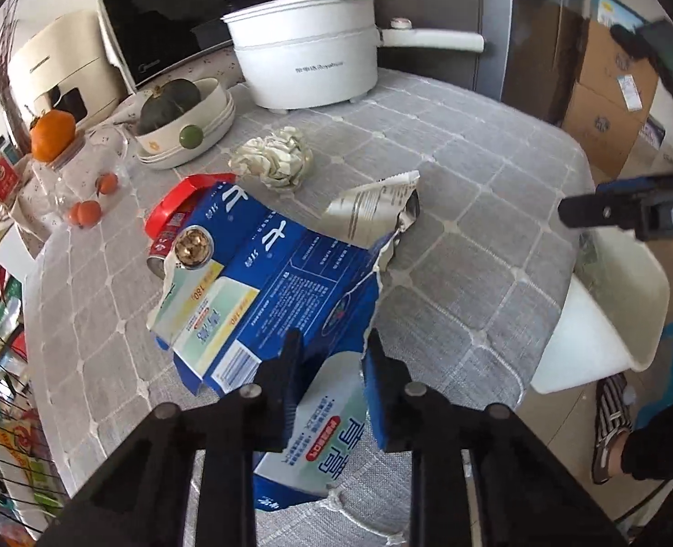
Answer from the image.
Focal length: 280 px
Q: I want to know how far the surface at (x=552, y=188) is from the camera. Give it in cm.
A: The camera is separated from the surface at (x=552, y=188) by 23.8 cm.
Q: Judging by depth only, is the surface at (x=197, y=235) nearer to the viewer than the surface at (x=208, y=137)? Write 1 for yes and 0 for no.
A: 1
Q: Is the surface at (x=104, y=187) or the surface at (x=130, y=269) the nearer one?
A: For the surface at (x=104, y=187) versus the surface at (x=130, y=269), closer to the camera is the surface at (x=130, y=269).
Q: The surface at (x=455, y=276) is how far from the camera, in cm?
A: The surface at (x=455, y=276) has a depth from the camera of 20.1 cm.
Q: I'd like the distance from the camera to the surface at (x=507, y=286). Give it in cm.
A: From where the picture was taken, the surface at (x=507, y=286) is about 19.1 cm away.
Q: how far is it the surface at (x=507, y=286) to the surface at (x=197, y=235)
Give it in cm.
A: The distance separating the surface at (x=507, y=286) and the surface at (x=197, y=235) is roughly 23.5 cm.
